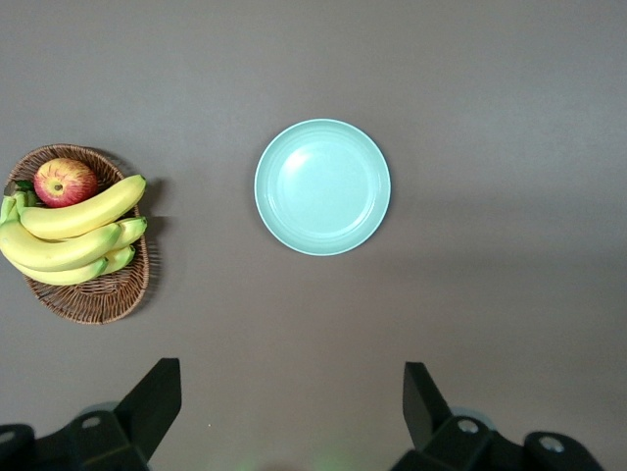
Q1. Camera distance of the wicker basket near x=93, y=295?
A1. Estimated at 622 millimetres.

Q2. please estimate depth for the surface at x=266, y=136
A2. 568 millimetres from the camera.

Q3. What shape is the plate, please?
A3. The plate is round.

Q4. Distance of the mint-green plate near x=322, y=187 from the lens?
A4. Estimated at 576 millimetres.

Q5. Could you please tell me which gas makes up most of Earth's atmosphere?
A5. Nitrogen makes up most of Earth's atmosphere.

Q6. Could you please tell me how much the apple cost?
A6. I'm sorry, but I can't tell the apple's price from the photo.

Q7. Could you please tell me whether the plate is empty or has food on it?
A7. The plate is empty.

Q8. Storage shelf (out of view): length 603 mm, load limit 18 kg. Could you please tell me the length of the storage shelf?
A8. 603 mm

